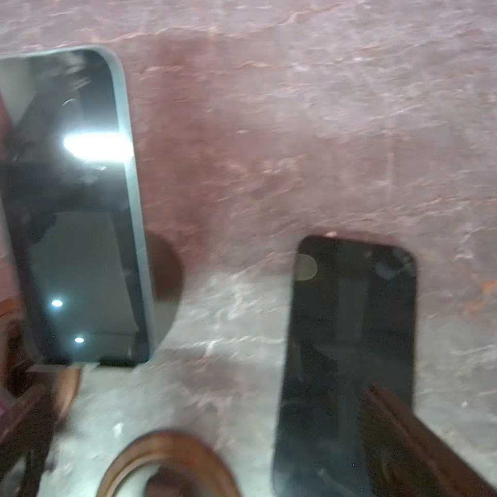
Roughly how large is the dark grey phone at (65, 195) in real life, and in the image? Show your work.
Actual span ≈ 14.3 cm
Endpoints: (46, 53), (89, 361)
Span in pixels = √((89 - 46)² + (361 - 53)²) = 311 px
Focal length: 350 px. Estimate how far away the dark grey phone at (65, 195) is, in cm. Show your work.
Depth = focal length · actual span / span in pixels = 350 · 14.3 / 311 = 16.1 cm
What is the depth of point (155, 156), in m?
0.28
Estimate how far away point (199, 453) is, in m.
0.21
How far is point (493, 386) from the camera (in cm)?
19.5
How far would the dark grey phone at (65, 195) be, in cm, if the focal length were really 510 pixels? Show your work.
Depth = focal length · actual span / span in pixels = 510 · 14.3 / 311 = 23.5 cm
